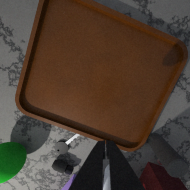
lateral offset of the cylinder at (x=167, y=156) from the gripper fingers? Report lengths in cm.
Right 8.2 cm

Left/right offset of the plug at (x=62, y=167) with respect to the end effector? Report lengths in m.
Left 0.075 m

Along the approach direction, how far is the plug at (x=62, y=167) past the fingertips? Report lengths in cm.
~5.8 cm

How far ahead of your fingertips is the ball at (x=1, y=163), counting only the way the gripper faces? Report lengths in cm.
~2.4 cm

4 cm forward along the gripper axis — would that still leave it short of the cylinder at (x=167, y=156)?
No

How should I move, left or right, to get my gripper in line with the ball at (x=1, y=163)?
Left

